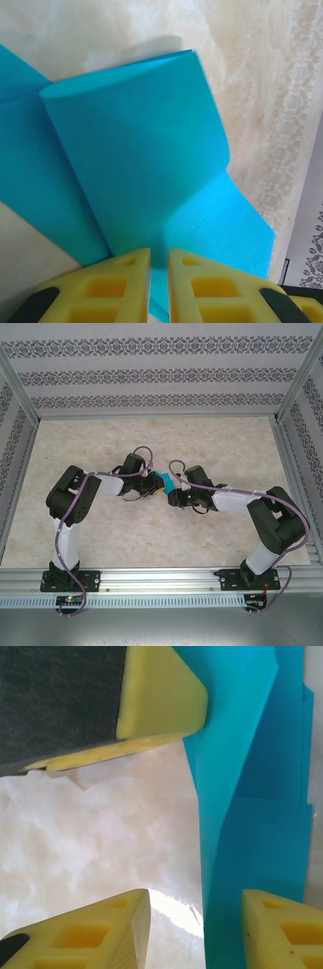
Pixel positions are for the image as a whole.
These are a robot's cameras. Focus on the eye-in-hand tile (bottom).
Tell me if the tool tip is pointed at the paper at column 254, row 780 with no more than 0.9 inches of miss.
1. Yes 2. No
2
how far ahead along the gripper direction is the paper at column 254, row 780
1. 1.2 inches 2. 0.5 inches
1
